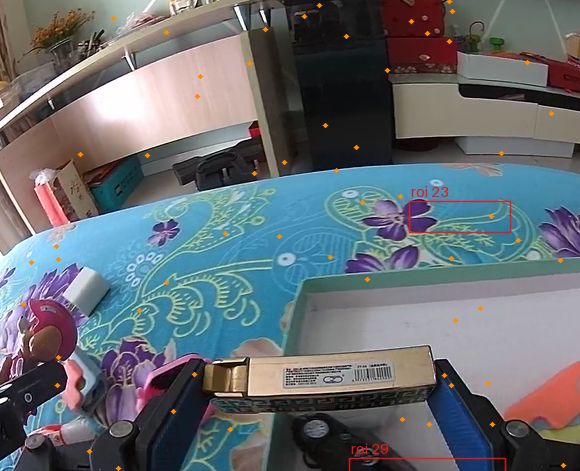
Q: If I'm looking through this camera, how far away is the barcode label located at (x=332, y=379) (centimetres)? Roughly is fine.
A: Estimated at 9 cm.
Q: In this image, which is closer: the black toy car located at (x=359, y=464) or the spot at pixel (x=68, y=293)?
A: It's the black toy car located at (x=359, y=464).
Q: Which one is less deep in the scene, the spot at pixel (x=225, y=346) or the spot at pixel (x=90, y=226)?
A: Going with the spot at pixel (x=225, y=346).
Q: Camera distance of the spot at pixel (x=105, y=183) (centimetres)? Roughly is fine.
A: 140 cm, roughly.
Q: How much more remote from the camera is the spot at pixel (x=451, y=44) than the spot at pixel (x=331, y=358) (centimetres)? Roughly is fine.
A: by 96 cm
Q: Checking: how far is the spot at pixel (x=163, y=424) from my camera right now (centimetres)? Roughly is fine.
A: It's about 7 cm away.
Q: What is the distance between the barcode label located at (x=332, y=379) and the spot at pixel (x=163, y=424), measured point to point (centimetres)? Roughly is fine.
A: That's roughly 5 cm.
